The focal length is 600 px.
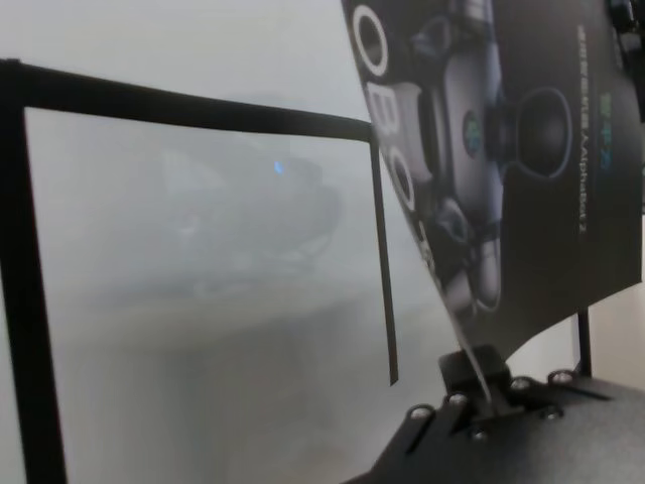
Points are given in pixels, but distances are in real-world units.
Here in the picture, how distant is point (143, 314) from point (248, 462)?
109mm

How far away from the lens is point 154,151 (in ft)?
0.883

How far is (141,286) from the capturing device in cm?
26.1

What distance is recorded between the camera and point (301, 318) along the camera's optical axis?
368 millimetres

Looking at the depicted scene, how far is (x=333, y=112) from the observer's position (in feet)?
1.321

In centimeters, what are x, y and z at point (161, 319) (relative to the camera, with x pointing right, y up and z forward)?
(-7.5, -2.9, 27.1)

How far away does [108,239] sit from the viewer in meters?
0.247

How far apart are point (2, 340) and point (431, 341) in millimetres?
399

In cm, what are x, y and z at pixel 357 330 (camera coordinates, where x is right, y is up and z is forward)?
(1.9, -5.5, 43.1)

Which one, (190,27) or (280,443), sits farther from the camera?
(280,443)

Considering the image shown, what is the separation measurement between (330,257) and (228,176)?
111mm

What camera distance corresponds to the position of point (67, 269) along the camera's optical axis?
231 mm

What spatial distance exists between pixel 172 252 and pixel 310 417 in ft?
0.503

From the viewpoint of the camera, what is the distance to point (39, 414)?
0.722 feet

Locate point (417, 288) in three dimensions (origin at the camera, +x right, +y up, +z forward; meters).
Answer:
(0.076, -0.031, 0.525)

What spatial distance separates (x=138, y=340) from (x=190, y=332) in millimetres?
31

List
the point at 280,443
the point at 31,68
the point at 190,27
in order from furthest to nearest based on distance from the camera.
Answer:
the point at 280,443 > the point at 190,27 > the point at 31,68

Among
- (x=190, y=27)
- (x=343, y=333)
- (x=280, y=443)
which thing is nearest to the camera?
(x=190, y=27)

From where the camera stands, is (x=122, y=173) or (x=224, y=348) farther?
(x=224, y=348)

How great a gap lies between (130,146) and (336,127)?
7.01 inches

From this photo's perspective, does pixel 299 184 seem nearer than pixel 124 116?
No

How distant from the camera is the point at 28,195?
218mm

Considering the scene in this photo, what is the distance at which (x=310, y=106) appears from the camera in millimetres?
379
